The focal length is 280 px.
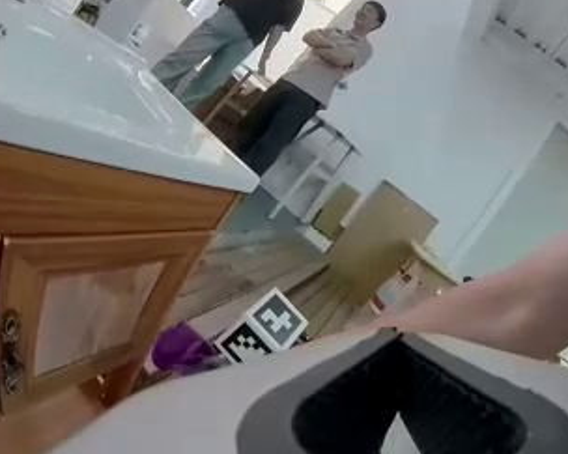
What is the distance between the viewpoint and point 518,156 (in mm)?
1893

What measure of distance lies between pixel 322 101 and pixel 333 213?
116.3cm

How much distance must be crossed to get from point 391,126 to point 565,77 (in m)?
1.893

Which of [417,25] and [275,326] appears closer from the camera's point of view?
[275,326]

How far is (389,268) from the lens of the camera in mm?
2426

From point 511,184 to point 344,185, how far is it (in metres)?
1.586

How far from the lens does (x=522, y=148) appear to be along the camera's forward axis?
73.50 inches

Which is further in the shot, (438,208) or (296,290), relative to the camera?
(438,208)

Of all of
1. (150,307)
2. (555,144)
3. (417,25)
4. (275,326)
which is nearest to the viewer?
(275,326)

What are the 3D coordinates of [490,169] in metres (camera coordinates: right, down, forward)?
(1.824, -0.508, 2.024)

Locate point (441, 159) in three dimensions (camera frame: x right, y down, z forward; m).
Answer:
(1.390, -0.606, 2.203)

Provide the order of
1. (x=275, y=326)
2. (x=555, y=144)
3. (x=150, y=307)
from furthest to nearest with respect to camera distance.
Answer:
(x=555, y=144) > (x=150, y=307) > (x=275, y=326)

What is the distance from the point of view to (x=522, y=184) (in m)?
1.914

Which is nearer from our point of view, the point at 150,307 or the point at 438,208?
the point at 150,307

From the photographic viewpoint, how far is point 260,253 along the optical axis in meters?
1.826

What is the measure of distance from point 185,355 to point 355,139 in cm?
245.5

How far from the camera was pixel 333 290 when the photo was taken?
2255 millimetres

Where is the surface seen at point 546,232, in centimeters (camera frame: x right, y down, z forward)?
(238.4, 13.1, 186.0)

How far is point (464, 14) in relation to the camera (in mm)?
1925

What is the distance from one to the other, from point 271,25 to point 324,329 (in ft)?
6.680

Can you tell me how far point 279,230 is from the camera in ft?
7.114

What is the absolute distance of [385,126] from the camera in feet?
7.818

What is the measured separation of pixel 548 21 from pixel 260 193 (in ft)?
9.829
